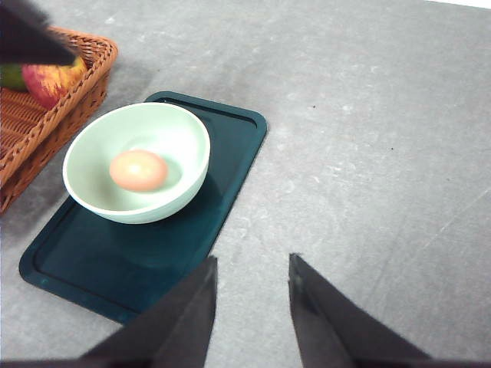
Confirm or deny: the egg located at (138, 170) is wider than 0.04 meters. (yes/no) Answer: yes
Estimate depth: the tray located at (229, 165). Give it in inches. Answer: 15.2 inches from the camera.
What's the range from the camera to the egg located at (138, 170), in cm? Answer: That's 33.3 centimeters.
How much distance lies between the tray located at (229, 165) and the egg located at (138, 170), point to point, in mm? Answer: My estimate is 99 millimeters.
